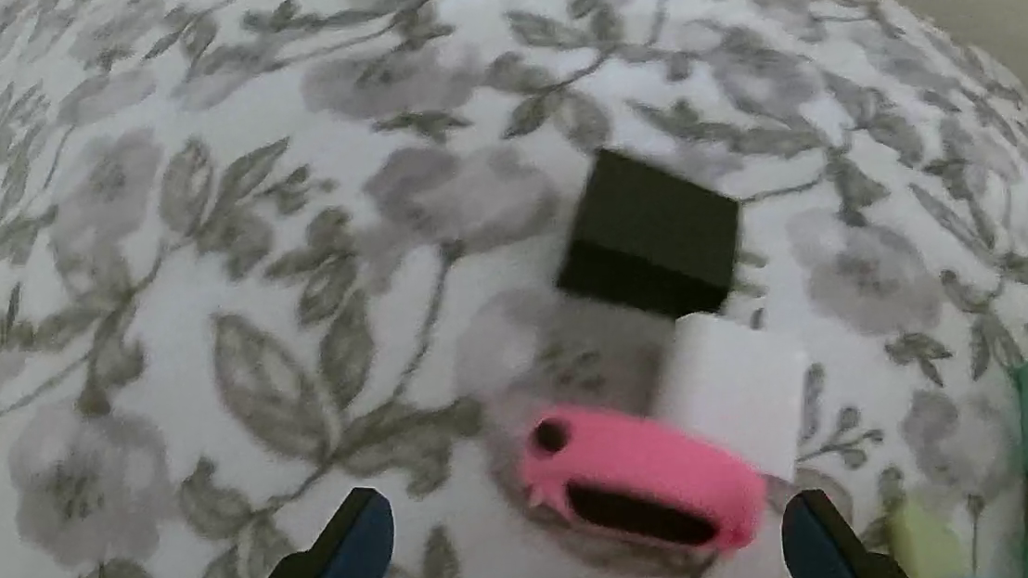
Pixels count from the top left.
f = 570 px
Determine the physical width of the black box at (650, 237). In cm, please.
5.0

At what distance from the camera does the white block at (727, 382) appear in cm?
15.1

